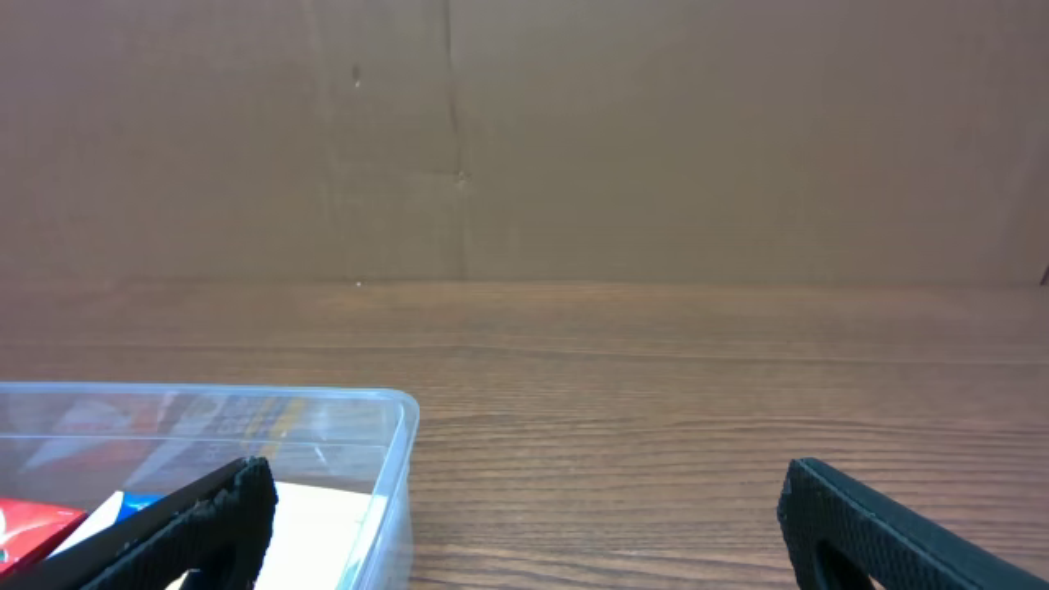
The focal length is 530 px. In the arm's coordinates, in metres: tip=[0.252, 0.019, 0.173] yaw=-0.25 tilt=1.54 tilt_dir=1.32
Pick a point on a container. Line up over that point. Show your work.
Container: pixel (100, 440)
Going straight down, the gripper lands: below the image
Error right in the image: about -0.241 m
Error up in the image: about 0.160 m
Image right, in the arm's axes = (cos(yaw), sin(yaw)) = (cos(-0.25), sin(-0.25)) = (0.969, -0.247)
Image up, in the arm's axes = (-sin(yaw), cos(yaw)) = (0.247, 0.969)
Move = error right * image right + error up * image up = -0.241 * (0.969, -0.247) + 0.160 * (0.247, 0.969) = (-0.194, 0.215) m
Goal = tip + move = (0.252, 0.019) + (-0.194, 0.215) = (0.058, 0.234) m
Length of the move = sqrt((-0.194)^2 + 0.215^2) = 0.290 m
Lined up already (within 0.02 m)? 0.290 >= 0.02, so no
